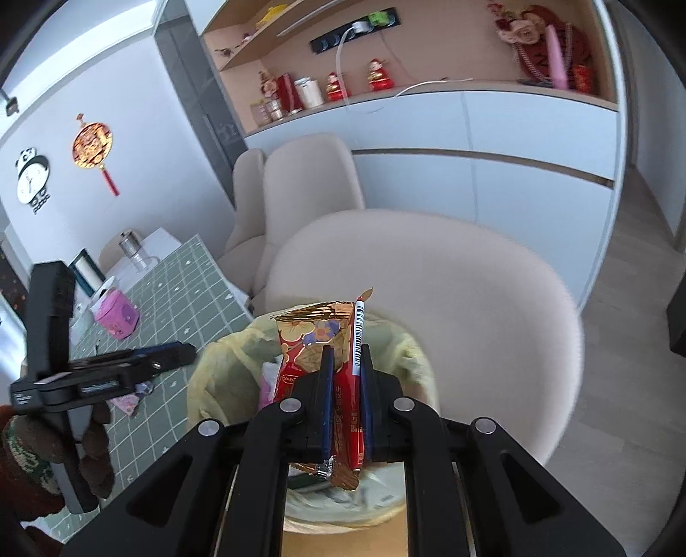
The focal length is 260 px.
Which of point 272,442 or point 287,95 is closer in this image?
point 272,442

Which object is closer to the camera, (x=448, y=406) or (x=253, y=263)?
(x=448, y=406)

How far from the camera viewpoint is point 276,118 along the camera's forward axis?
1.213 m

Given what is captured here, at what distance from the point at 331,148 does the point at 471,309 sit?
75.0 cm

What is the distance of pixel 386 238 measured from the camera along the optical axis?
0.783 ft

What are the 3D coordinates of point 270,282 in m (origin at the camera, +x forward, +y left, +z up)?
(0.324, 0.092, 0.007)

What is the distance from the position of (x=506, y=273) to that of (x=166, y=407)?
17.02 inches

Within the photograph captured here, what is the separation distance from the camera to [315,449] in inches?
2.56

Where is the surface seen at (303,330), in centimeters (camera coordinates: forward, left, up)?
(13.7, 2.1, -2.2)

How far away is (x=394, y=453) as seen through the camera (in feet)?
0.215

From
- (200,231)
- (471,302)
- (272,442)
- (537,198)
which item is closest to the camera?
(272,442)

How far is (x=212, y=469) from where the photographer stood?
0.173 ft

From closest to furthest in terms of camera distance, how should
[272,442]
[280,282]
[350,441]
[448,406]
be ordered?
[272,442], [350,441], [448,406], [280,282]

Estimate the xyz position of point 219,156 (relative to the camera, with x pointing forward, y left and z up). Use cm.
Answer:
(167.4, 94.5, 99.9)

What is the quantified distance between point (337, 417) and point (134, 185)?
2380 millimetres

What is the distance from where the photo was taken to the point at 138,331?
45.9 cm

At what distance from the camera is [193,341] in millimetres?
374

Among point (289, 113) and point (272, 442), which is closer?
point (272, 442)

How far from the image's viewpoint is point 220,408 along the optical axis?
0.221m

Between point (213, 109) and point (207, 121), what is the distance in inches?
6.61

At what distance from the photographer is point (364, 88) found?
92.4 cm

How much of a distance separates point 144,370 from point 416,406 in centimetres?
17.8

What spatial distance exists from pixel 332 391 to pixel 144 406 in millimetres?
401
